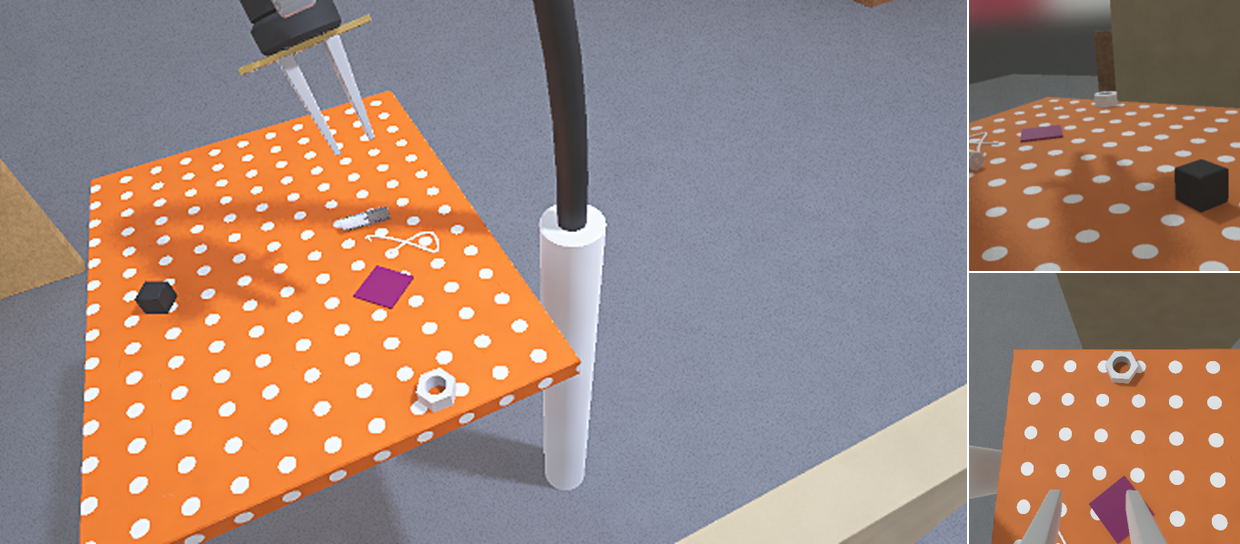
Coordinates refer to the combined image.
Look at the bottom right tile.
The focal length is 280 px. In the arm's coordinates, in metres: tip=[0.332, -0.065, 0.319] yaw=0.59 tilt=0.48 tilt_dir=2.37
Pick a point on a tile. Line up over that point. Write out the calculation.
Tile: at (1114, 509)
Going straight down, the gripper lands at: (1113, 480)
Gap right in the picture ~ 0.001 m
Gap up in the picture ~ -0.036 m
Picture right, in the arm's axes = (cos(yaw), sin(yaw)) = (cos(0.59), sin(0.59)) = (0.831, 0.556)
Picture up, in the arm's axes = (-sin(yaw), cos(yaw)) = (-0.556, 0.831)
Move = gap right * picture right + gap up * picture up = 0.001 * (0.831, 0.556) + (-0.036) * (-0.556, 0.831) = (0.021, -0.029) m
Goal = tip + move = (0.332, -0.065) + (0.021, -0.029) = (0.353, -0.094) m
Distance to move = sqrt(0.021**2 + (-0.029)**2) = 0.036 m
Lined up to begin with (within 0.02 m)? 0.036 >= 0.02, so no
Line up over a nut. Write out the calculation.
Nut: at (1122, 358)
Going straight down, the gripper lands at: (1113, 480)
Gap right in the picture ~ 0.015 m
Gap up in the picture ~ 0.162 m
Picture right, in the arm's axes = (cos(yaw), sin(yaw)) = (cos(0.59), sin(0.59)) = (0.831, 0.556)
Picture up, in the arm's axes = (-sin(yaw), cos(yaw)) = (-0.556, 0.831)
Move = gap right * picture right + gap up * picture up = 0.015 * (0.831, 0.556) + 0.162 * (-0.556, 0.831) = (-0.078, 0.143) m
Goal = tip + move = (0.332, -0.065) + (-0.078, 0.143) = (0.254, 0.078) m
Distance to move = sqrt((-0.078)**2 + 0.143**2) = 0.163 m
Lined up to begin with (within 0.02 m)? 0.163 >= 0.02, so no
